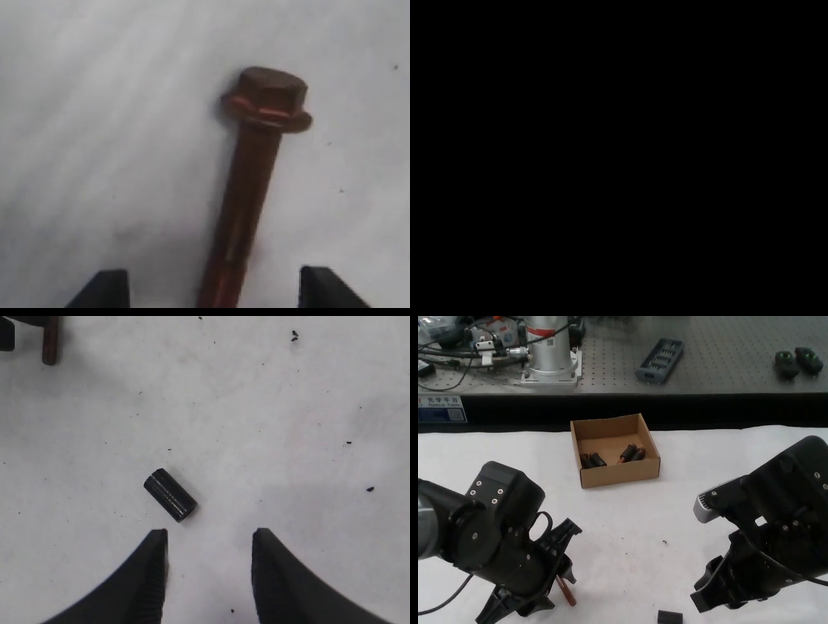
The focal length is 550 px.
Between the point at <369, 282> and the point at <205, 246>, the one lying at greater depth is the point at <369, 282>.
Of the point at <402, 245> and the copper-coloured flanged bolt at <250, 207>, the shallower in depth is the copper-coloured flanged bolt at <250, 207>.
Ranking the point at <267, 47> and the point at <4, 110> by depth, the farther comes out as the point at <267, 47>.
The image puts the point at <15, 234> at a depth of 120 mm.
From the viewpoint of this photo, the point at <45, 219> is 121 mm away.
